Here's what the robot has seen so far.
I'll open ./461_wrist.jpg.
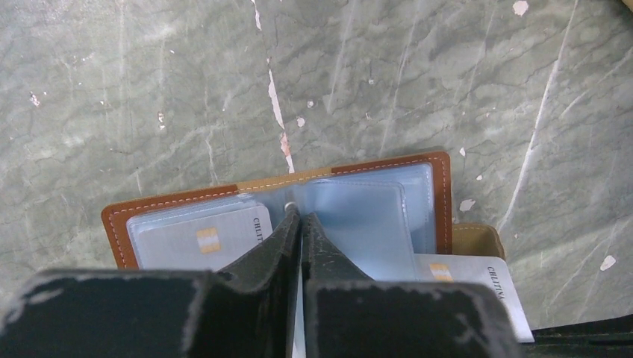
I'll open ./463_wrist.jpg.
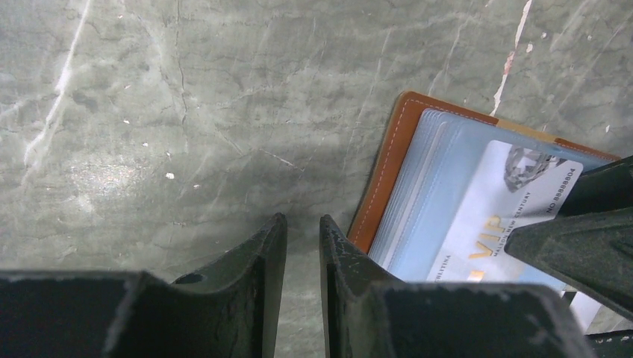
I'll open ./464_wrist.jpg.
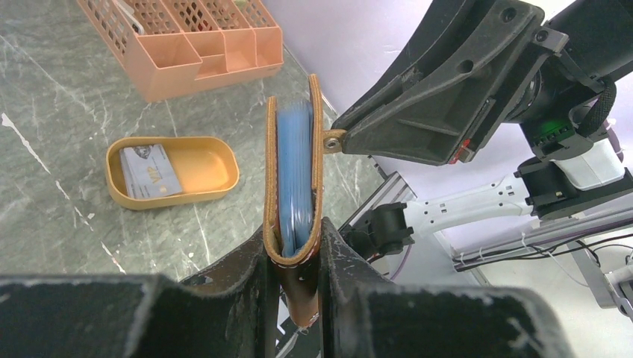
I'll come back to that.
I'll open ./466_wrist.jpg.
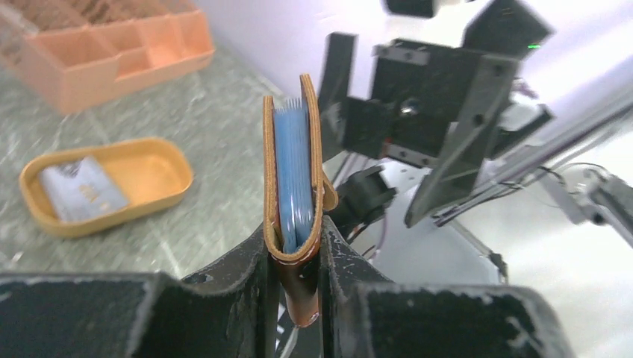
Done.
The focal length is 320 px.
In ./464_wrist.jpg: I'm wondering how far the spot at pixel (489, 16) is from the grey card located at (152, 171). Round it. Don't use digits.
forty-six centimetres
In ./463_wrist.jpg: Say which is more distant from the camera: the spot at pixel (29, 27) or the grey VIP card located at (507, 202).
the grey VIP card located at (507, 202)
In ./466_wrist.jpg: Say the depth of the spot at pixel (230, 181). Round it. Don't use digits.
fifty-seven centimetres
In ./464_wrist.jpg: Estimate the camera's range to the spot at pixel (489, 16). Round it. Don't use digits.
seventeen centimetres
